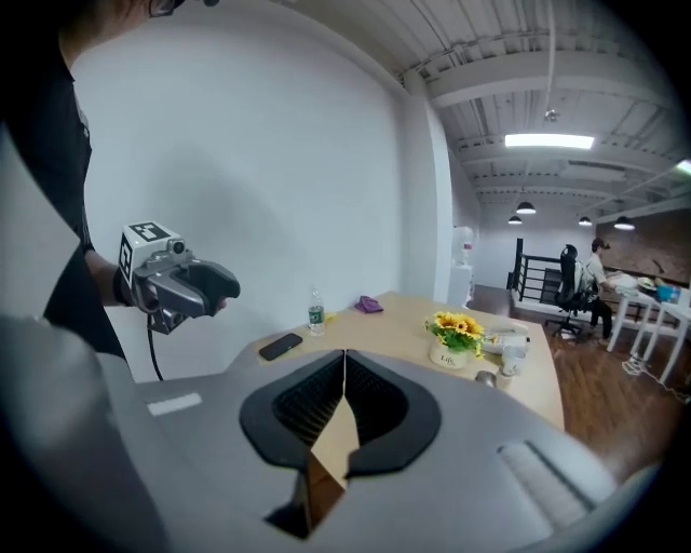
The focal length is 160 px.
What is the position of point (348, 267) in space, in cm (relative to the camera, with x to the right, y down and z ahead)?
(0.7, -3.0, 92.6)

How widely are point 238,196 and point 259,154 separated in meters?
0.198

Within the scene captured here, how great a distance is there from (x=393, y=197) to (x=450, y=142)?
2.437 meters

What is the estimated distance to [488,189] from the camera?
358.0 centimetres

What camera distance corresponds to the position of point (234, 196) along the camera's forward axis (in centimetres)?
50.0

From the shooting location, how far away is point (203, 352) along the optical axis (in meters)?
0.468

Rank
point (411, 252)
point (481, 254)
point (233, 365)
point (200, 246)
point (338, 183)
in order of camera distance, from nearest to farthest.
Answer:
point (200, 246), point (233, 365), point (338, 183), point (411, 252), point (481, 254)

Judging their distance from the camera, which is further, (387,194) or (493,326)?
(387,194)

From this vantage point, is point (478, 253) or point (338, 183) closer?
point (338, 183)

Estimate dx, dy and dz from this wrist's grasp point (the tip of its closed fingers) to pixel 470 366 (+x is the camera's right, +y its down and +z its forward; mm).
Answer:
(416, 260, 312)

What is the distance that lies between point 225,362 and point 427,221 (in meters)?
1.586

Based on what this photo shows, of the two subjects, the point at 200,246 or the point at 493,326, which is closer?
the point at 200,246

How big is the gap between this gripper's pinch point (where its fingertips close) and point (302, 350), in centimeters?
54.7

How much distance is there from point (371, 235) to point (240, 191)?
770mm

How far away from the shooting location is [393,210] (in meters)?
1.172

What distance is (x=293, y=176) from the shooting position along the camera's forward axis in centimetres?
63.9

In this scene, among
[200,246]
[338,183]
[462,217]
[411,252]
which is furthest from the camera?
[462,217]

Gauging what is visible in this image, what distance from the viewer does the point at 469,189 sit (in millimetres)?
3304

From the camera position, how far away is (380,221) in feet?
3.541

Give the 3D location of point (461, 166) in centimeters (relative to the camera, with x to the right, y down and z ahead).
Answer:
(235.4, -217.2, 257.8)

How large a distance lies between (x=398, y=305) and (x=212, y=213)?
1037mm

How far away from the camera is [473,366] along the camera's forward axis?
16.30 inches

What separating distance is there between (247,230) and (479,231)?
622.8 cm

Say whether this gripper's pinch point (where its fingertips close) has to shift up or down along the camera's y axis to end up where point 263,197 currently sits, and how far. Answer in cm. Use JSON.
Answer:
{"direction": "up", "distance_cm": 35.4}

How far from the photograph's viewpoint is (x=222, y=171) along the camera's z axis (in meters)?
0.451

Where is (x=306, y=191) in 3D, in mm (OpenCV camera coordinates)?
(-188, -373, 693)

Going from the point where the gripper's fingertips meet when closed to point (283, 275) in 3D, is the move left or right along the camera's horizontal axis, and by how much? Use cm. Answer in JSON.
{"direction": "left", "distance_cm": 26.8}
